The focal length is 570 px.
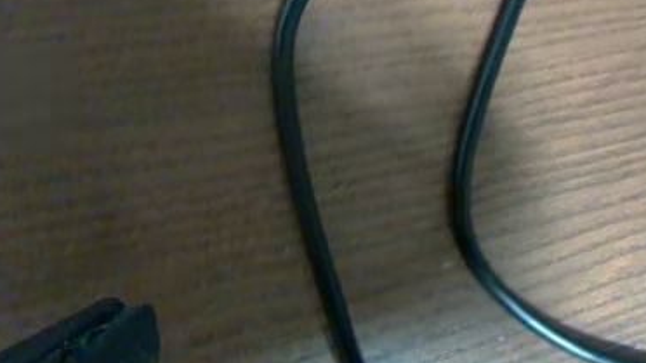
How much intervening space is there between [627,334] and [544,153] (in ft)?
0.17

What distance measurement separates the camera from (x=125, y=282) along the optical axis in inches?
4.59

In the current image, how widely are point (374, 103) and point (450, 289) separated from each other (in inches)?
1.81

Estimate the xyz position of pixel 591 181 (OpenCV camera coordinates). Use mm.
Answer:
(69, 0, 138)

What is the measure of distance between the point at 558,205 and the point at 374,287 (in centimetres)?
5.1

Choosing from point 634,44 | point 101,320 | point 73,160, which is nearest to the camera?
point 101,320

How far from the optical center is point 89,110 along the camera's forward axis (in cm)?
11.7

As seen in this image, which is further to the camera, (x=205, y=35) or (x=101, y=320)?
(x=205, y=35)

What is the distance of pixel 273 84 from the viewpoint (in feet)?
0.40

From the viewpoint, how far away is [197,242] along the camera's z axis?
11.9cm

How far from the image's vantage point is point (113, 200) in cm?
11.7

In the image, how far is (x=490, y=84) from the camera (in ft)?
0.43

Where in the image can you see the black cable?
(466,148)

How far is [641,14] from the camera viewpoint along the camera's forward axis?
0.471ft

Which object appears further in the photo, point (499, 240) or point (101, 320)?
point (499, 240)

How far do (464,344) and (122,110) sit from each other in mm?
89

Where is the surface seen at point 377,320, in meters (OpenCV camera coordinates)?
(0.012, 0.030, 0.126)

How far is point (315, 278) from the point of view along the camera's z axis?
4.85 inches
